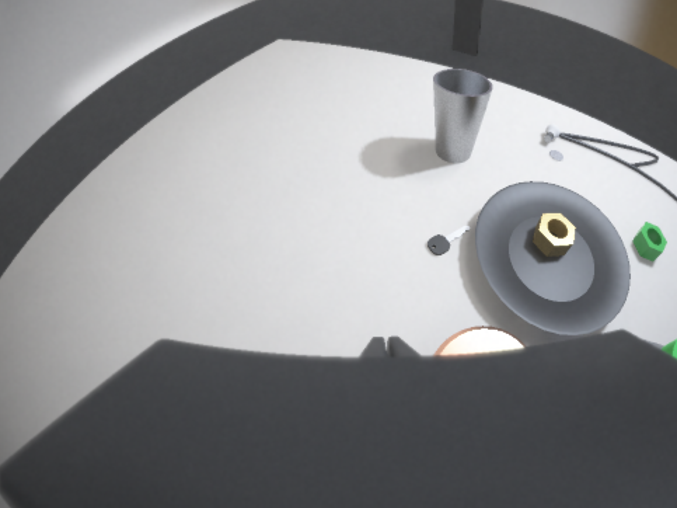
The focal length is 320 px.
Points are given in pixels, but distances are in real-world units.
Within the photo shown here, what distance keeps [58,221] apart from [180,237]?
1.051 ft

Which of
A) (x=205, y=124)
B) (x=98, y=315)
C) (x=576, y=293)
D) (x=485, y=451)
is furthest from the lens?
(x=205, y=124)

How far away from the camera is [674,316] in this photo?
0.656ft

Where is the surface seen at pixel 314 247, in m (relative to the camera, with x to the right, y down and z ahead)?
(-0.024, -0.006, 0.315)

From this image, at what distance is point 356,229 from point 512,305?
0.166 meters

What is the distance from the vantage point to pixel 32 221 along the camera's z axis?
153.2 cm

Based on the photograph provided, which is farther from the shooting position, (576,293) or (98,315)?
(98,315)

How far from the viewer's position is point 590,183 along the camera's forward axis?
0.309 m

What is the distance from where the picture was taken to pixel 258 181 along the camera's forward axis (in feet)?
1.241

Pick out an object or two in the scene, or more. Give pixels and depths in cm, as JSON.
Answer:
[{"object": "key", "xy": [445, 242], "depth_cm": 29.4}, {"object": "nut", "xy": [555, 228], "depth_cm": 27.2}, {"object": "plate", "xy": [555, 281], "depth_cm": 25.1}, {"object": "cup", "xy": [459, 111], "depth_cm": 28.4}, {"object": "coin", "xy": [557, 155], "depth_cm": 33.9}]

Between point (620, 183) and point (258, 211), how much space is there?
0.474 metres

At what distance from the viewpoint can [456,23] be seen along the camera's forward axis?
1.704 metres

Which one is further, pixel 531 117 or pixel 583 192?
pixel 531 117

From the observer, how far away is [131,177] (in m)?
0.433

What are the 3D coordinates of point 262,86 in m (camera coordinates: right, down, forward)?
(-0.146, -0.307, 0.524)

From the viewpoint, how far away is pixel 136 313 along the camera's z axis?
298 millimetres

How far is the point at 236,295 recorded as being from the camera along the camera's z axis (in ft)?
0.975

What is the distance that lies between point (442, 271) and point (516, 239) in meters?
0.087
